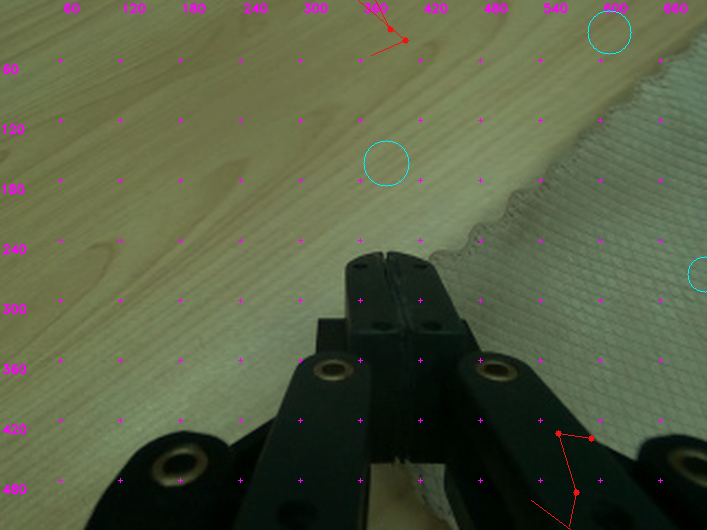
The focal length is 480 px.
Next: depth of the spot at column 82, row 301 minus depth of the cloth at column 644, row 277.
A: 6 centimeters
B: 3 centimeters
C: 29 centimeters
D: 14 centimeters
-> B
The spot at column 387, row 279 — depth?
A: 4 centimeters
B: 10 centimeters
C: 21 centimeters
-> B
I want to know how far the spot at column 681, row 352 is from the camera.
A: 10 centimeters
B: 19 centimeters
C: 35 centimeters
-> A
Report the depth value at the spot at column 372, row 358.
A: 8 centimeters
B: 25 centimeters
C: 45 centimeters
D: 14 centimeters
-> A
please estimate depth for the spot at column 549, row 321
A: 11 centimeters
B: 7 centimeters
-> A
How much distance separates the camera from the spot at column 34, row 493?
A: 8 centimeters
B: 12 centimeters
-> B
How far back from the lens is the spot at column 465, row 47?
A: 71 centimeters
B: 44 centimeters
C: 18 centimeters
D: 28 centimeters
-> C
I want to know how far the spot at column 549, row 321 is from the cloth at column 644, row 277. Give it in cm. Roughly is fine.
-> 3 centimeters
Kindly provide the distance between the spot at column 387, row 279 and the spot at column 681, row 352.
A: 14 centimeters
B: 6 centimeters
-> B
